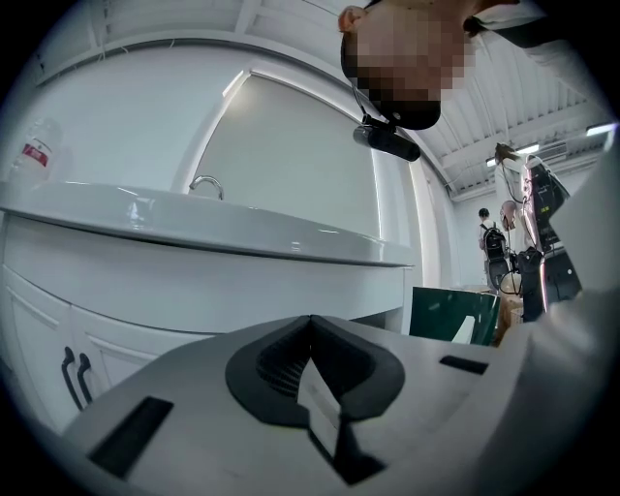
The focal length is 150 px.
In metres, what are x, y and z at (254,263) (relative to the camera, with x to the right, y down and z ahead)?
(-0.062, 0.019, 0.159)

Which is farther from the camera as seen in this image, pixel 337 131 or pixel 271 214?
pixel 337 131

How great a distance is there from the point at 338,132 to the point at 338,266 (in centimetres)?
158.4

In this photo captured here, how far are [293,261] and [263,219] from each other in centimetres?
6.3

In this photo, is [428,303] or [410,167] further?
[410,167]

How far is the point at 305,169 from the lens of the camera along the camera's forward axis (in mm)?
991

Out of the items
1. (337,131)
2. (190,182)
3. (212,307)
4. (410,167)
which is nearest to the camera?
(212,307)

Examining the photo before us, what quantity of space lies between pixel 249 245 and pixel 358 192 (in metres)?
1.290

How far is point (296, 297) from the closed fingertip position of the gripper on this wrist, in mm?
74

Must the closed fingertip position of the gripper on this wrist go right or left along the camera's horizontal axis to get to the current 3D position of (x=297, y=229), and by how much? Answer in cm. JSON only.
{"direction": "left", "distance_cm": 2.1}

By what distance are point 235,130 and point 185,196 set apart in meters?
1.062

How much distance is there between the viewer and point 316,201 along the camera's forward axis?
99.3 cm

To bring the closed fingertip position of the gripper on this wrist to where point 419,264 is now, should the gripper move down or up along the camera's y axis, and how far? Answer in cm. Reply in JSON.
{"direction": "down", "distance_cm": 19.9}

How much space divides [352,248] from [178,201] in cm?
21.9

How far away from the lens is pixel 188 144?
1.642 ft

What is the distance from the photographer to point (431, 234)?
1.677 meters

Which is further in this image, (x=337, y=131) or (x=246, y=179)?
(x=337, y=131)

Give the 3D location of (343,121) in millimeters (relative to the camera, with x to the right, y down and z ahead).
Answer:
(383, -1391, 1320)

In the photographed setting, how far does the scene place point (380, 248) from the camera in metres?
0.248

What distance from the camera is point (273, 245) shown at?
0.505ft

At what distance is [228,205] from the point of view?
134 mm

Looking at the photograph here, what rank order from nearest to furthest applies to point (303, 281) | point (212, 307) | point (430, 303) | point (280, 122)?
point (212, 307) < point (303, 281) < point (430, 303) < point (280, 122)

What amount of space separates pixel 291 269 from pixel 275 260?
2.3 cm

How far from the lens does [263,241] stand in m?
0.148

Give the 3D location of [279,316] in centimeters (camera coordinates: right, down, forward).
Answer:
(-3.6, 8.6, 16.6)

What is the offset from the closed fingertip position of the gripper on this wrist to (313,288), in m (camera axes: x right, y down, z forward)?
(-0.002, 0.003, 0.081)

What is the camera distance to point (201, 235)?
0.392ft
